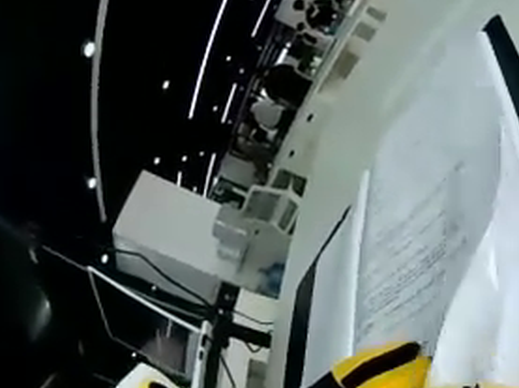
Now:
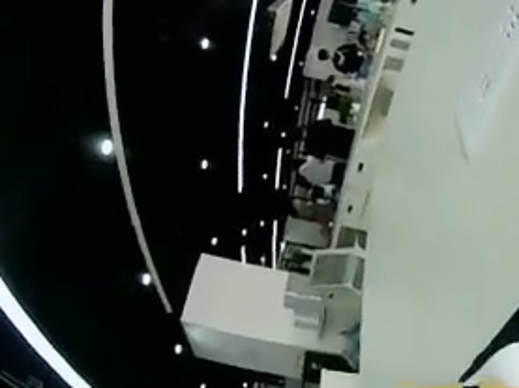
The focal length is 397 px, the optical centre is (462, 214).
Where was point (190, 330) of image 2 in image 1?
[118, 243]
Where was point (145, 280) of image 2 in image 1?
[90, 183]
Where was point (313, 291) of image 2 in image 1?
[241, 224]
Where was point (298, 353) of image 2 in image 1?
[215, 282]
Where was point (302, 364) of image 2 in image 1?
[217, 294]
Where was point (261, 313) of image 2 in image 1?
[188, 238]
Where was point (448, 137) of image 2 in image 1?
[372, 109]
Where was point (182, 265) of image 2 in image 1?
[124, 178]
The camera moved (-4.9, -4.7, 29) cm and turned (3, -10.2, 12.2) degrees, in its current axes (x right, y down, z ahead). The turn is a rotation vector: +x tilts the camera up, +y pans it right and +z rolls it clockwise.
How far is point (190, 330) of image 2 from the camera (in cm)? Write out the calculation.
Match in image 1: (118, 243)
Lens distortion: too large to triangulate
Depth: about 357.2 cm
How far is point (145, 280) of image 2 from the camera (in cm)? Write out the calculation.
Match in image 1: (90, 183)
Lens distortion: too large to triangulate
Depth: about 291.0 cm
